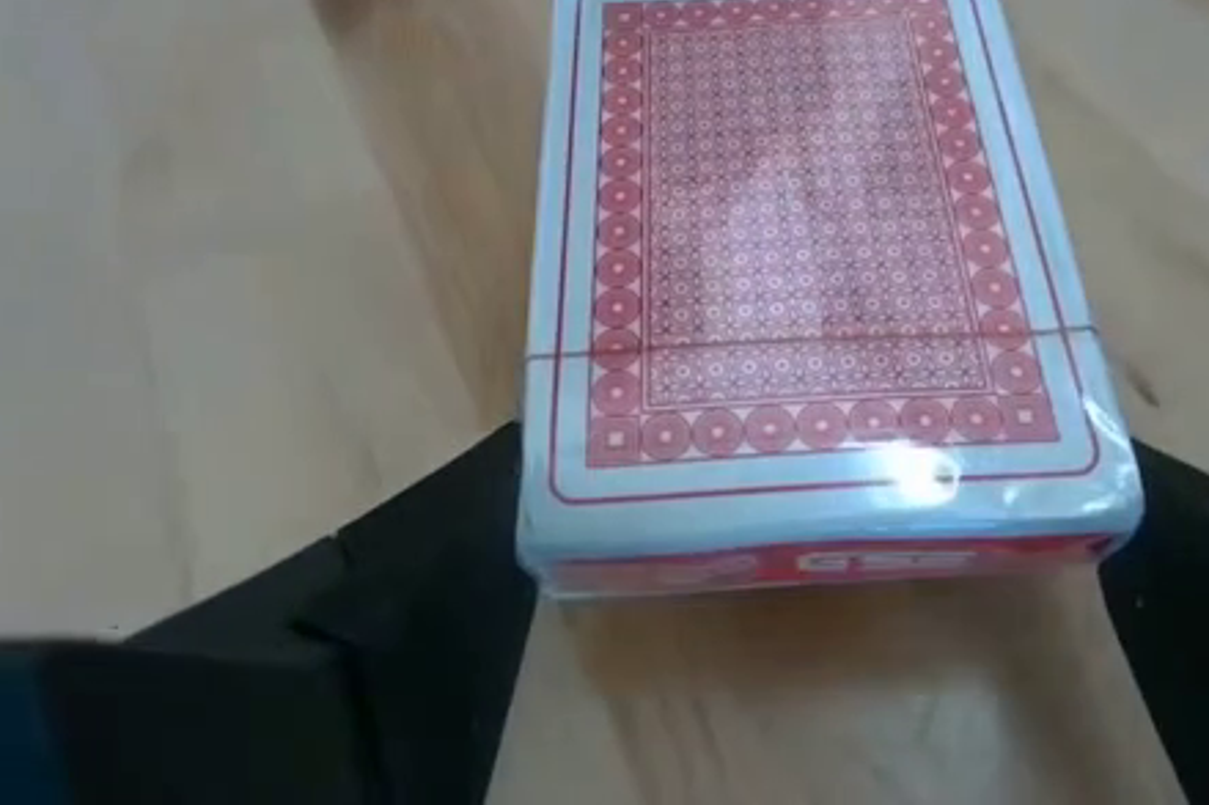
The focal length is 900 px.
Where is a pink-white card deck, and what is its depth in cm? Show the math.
Position in the image: (822, 391)
Opposite edges: (533, 285), (1071, 253)
Apparent size = √((1071 - 533)² + (285 - 253)²) = 539 px
Physical size ≈ 6.1 cm
Depth = focal length × physical size / apparent size = 900 × 6.1 / 539 = 10.2 cm
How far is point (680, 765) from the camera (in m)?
0.10
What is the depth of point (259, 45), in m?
0.18
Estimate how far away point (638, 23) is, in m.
0.12
